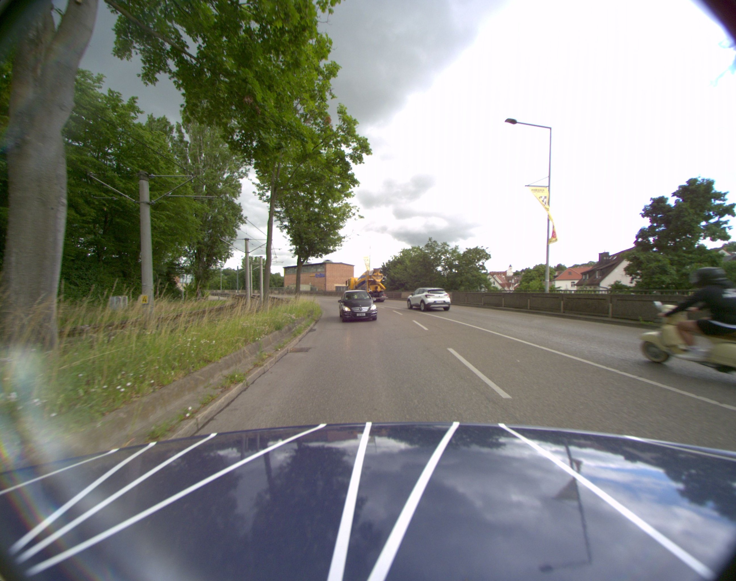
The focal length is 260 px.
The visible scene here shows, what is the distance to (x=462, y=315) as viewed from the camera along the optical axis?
14729 millimetres

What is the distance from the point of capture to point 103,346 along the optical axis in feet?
10.7

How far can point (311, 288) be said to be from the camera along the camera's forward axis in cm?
7201

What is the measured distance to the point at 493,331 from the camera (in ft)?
31.5

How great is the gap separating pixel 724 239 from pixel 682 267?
6.75ft

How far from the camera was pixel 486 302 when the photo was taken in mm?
17606

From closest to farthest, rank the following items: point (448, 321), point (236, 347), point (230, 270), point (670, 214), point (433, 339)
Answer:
point (236, 347) < point (433, 339) < point (448, 321) < point (670, 214) < point (230, 270)

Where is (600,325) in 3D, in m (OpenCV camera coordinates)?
(8.42, 1.18, 9.41)

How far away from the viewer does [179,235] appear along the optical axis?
82.9ft

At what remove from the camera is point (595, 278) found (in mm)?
42165

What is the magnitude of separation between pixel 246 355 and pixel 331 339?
149 inches

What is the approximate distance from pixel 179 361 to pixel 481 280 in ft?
100

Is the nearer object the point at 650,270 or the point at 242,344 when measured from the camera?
the point at 242,344

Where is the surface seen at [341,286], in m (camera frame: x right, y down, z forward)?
(-8.18, -2.08, 76.02)

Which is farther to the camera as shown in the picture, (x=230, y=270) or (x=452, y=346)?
(x=230, y=270)

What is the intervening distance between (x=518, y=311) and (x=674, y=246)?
9.30 metres

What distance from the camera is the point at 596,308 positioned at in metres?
10.1

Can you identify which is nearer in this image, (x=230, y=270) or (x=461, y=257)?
(x=461, y=257)

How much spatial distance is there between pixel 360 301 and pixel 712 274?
16.8 meters

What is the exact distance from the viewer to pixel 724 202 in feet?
41.7

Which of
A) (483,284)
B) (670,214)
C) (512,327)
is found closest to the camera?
(512,327)

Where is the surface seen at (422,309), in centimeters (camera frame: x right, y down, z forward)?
(353, 109, 1715)

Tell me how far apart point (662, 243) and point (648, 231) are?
1.02 meters
